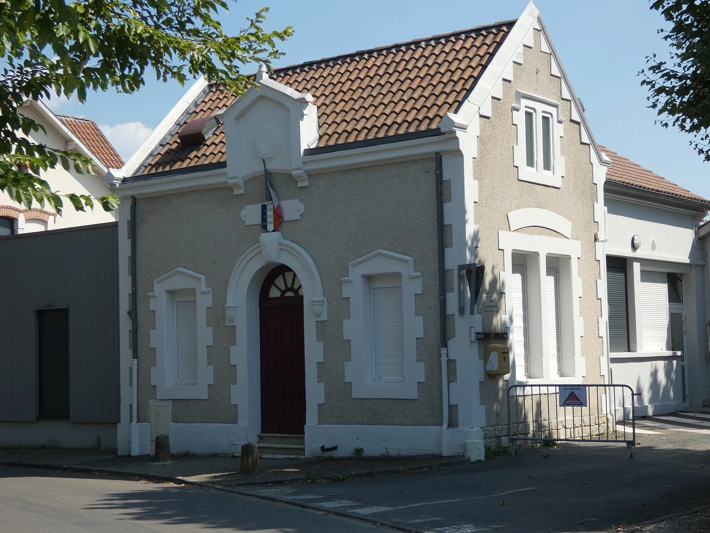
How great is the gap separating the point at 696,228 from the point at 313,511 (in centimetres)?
1510

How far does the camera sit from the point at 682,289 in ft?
72.8

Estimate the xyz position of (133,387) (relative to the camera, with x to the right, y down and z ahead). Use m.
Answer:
(-4.12, 2.24, 17.41)

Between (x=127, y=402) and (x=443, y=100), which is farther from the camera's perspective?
(x=127, y=402)

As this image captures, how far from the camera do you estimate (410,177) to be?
14.5m

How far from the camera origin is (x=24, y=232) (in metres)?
25.0

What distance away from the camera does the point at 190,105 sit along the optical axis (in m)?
19.1

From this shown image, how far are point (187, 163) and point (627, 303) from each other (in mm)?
9870

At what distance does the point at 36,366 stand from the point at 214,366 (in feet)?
16.4

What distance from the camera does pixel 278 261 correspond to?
51.9ft

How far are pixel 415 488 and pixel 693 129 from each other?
585 cm

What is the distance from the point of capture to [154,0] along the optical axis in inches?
420

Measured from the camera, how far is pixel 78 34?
348 inches

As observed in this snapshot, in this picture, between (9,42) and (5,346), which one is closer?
(9,42)

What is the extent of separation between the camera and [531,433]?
15.2m

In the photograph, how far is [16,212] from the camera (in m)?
25.5

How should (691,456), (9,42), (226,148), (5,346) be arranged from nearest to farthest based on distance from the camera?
1. (9,42)
2. (691,456)
3. (226,148)
4. (5,346)

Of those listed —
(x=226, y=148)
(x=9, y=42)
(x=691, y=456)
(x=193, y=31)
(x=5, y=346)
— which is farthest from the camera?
(x=5, y=346)

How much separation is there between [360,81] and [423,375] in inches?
225

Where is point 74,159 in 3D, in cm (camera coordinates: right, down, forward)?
(-276, -106, 920)

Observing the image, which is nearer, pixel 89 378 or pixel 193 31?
pixel 193 31

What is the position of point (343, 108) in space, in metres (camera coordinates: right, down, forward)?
(-0.20, -2.76, 16.30)

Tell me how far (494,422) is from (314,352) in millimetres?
3131
